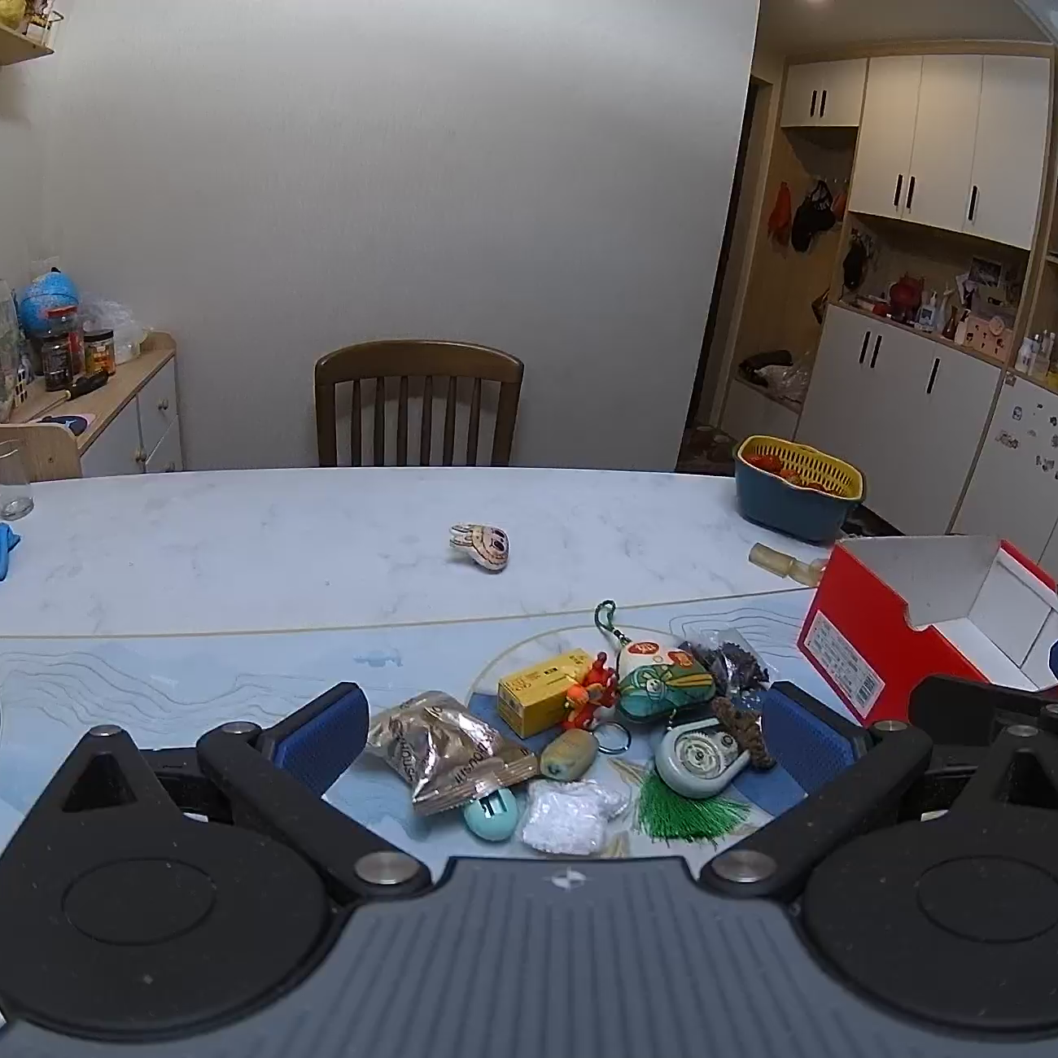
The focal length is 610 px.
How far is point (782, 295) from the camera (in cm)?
311.7
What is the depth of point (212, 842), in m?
0.057
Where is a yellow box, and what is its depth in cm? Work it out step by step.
Position in the image: (543, 692)
Edges: (537, 663), (560, 721)
Apparent span = √((560 - 537)² + (721 - 663)²) = 62 px
Actual span ≈ 4.3 cm
Depth = focal length · actual span / apparent span = 610 · 4.3 / 62 = 42.3 cm
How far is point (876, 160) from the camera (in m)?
2.084
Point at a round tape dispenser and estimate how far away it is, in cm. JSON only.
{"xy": [700, 762], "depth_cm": 37.4}
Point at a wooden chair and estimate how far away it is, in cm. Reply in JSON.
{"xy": [418, 360], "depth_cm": 124.5}
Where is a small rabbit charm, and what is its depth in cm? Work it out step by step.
Position in the image: (482, 548)
Edges: (451, 546), (509, 550)
Apparent span = √((509 - 451)² + (550 - 546)²) = 58 px
Actual span ≈ 5.5 cm
Depth = focal length · actual span / apparent span = 610 · 5.5 / 58 = 57.8 cm
